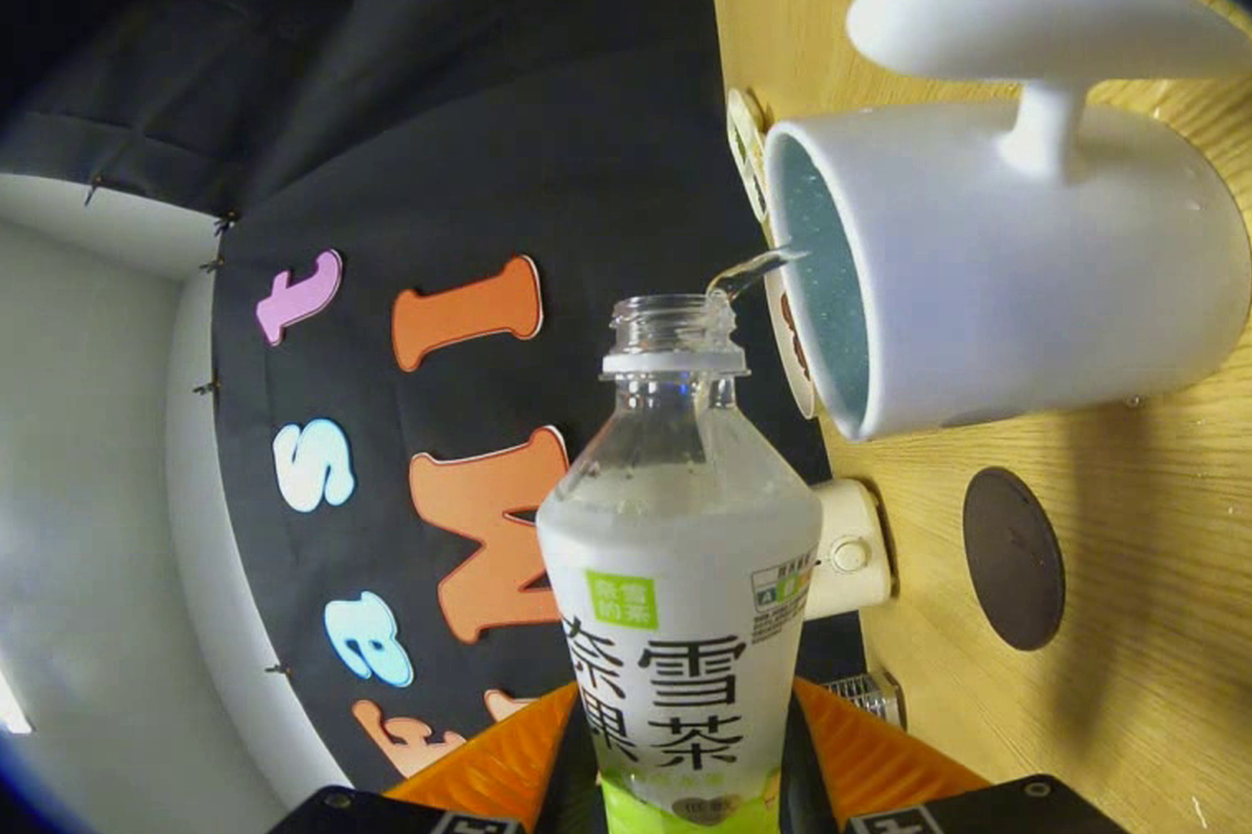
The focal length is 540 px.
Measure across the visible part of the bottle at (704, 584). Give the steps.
True size ≈ 5.0 cm
Edges: (559, 607), (814, 567)
Size in pixels = √((814 − 559)² + (607 − 567)²) = 258 px
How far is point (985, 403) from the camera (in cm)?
9.1
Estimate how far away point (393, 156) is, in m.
0.814
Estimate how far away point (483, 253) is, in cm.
76.9
